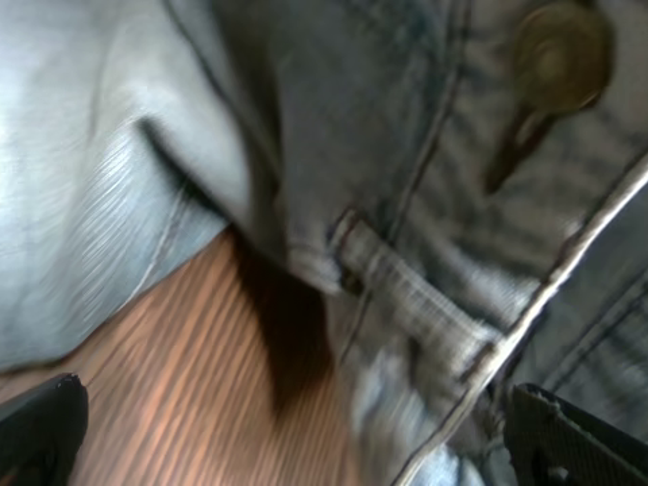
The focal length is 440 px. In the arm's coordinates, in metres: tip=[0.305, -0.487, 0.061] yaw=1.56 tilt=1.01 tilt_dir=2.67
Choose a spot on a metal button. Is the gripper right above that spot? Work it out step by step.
Metal button: pixel (563, 41)
Going straight down, the gripper lands at: (179, 409)
Gap right in the image ≈ 0.011 m
Gap up in the image ≈ 0.056 m
Image right, in the arm's axes = (cos(yaw), sin(yaw)) = (cos(1.56), sin(1.56)) = (0.011, 1.000)
Image up, in the arm's axes = (-sin(yaw), cos(yaw)) = (-1.000, 0.011)
Move = gap right × image right + gap up × image up = 0.011 × (0.011, 1.000) + 0.056 × (-1.000, 0.011) = (-0.056, 0.012) m
Target = tip + move = (0.305, -0.487) + (-0.056, 0.012) = (0.249, -0.475) m
Length of the move = √((-0.056)² + 0.012²) = 0.057 m
Lined up (within 0.02 m)? 0.057 ≥ 0.02, so no
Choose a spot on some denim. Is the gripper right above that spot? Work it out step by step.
Denim: pixel (317, 110)
Going straight down, the gripper lands at: (179, 409)
Gap right in the image ≈ 0.005 m
Gap up in the image ≈ 0.081 m
Image right, in the arm's axes = (cos(yaw), sin(yaw)) = (cos(1.56), sin(1.56)) = (0.011, 1.000)
Image up, in the arm's axes = (-sin(yaw), cos(yaw)) = (-1.000, 0.011)
Move = gap right × image right + gap up × image up = 0.005 × (0.011, 1.000) + 0.081 × (-1.000, 0.011) = (-0.081, 0.006) m
Target = tip + move = (0.305, -0.487) + (-0.081, 0.006) = (0.224, -0.481) m
Length of the move = √((-0.081)² + 0.006²) = 0.081 m
Lined up (within 0.02 m)? 0.081 ≥ 0.02, so no
